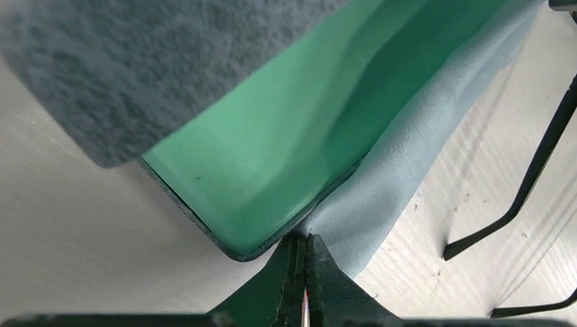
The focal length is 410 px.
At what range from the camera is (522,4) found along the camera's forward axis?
0.141m

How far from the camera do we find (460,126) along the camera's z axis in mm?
187

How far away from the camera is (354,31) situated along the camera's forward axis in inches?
5.76

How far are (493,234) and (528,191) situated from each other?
0.061m

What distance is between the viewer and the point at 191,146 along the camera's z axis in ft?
0.426

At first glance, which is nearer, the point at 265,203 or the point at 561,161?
the point at 265,203

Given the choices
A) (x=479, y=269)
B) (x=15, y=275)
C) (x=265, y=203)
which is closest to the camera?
(x=15, y=275)

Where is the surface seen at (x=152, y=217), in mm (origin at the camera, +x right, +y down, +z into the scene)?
(-43, 17, 131)

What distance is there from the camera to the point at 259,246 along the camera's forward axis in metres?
0.150

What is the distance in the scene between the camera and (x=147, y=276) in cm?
13.6

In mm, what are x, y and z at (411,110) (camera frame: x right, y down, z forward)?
(46, -19, 153)

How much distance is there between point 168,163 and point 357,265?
0.088 m

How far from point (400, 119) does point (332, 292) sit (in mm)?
86

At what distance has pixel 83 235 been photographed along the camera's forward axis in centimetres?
12.3

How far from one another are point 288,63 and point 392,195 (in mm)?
63

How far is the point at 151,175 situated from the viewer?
0.127 metres

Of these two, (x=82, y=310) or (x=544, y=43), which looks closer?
(x=82, y=310)

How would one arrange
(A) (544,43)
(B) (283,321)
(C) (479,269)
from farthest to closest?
(C) (479,269) → (A) (544,43) → (B) (283,321)

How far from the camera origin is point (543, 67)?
0.204 meters

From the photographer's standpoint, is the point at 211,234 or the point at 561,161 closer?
the point at 211,234

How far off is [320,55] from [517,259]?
0.626 feet

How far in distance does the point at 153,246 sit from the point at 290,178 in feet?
0.170

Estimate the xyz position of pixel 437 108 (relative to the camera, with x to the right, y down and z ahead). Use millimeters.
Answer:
(56, -20, 153)
